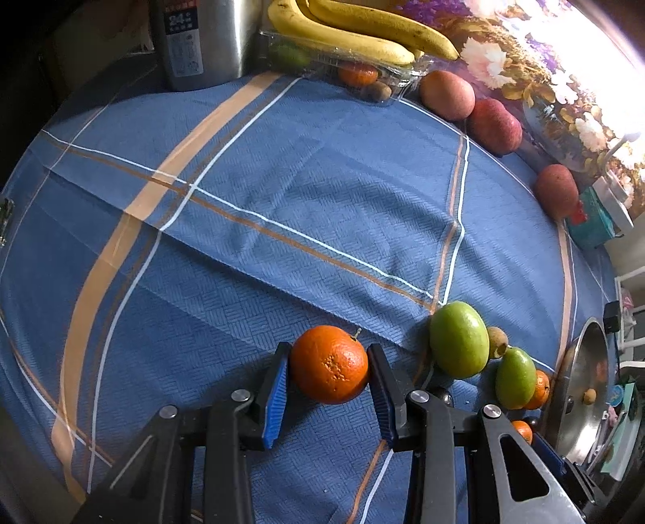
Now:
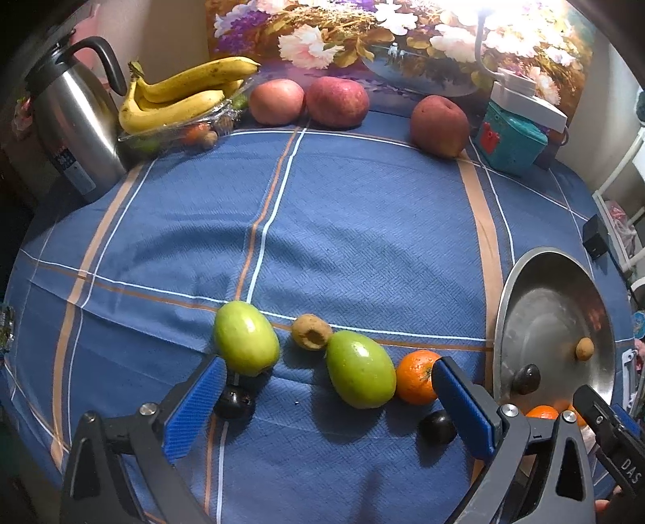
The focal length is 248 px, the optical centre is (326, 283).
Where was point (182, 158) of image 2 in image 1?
[340, 94]
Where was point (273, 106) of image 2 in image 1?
[454, 100]
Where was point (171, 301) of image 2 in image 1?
[355, 271]
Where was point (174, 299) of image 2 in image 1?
[361, 269]
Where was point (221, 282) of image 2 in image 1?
[424, 270]
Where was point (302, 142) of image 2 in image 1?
[470, 150]
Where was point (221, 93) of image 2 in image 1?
[412, 56]
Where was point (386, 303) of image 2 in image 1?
[523, 329]
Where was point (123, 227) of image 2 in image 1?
[256, 138]
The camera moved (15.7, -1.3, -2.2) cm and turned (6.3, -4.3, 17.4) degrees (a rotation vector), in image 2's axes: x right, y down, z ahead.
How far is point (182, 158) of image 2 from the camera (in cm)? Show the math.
Match in image 1: (340, 94)
Lens distortion: too large to triangulate
Depth ~ 24.3 cm
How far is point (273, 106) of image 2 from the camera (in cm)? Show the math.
Match in image 1: (454, 100)
Lens distortion: too large to triangulate
Depth ~ 23.2 cm
